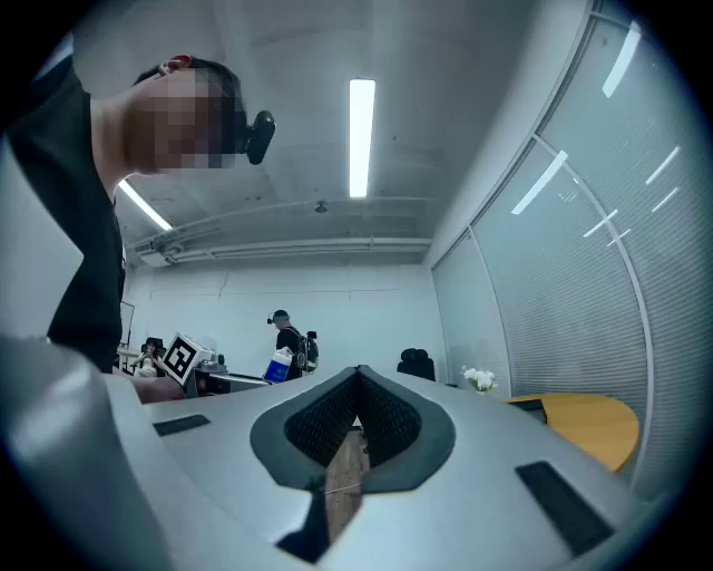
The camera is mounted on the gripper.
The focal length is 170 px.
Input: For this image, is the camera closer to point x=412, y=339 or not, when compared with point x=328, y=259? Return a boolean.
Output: True
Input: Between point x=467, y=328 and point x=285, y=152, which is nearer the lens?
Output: point x=467, y=328
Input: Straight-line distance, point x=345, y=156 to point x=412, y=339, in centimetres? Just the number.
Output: 292
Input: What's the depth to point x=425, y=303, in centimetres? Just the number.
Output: 265
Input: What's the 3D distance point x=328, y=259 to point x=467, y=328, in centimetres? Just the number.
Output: 242
